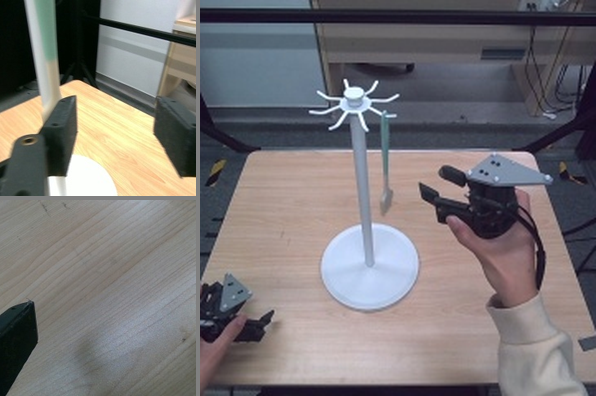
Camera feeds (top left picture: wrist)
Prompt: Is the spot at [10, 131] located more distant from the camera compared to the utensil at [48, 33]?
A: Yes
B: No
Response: A

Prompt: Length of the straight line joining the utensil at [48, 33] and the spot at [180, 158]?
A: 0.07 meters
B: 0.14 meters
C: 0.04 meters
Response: B

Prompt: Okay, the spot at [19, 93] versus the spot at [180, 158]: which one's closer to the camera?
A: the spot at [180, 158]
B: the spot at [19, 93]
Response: A

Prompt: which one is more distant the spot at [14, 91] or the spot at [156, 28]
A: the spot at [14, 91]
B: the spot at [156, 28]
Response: A

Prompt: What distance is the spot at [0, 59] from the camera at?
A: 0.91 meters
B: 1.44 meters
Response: B

